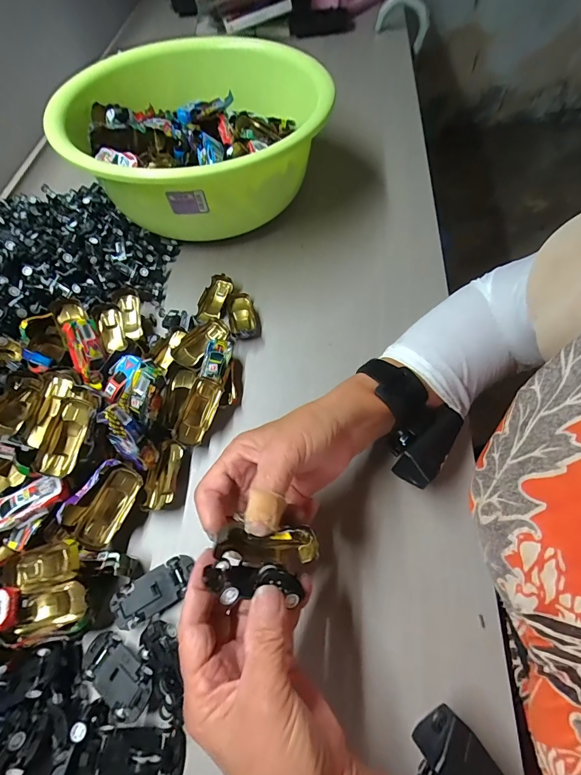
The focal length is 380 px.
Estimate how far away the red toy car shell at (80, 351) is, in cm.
34.4
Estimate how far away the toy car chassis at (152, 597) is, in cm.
29.4
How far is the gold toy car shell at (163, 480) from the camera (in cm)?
34.6
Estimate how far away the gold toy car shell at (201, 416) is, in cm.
35.4
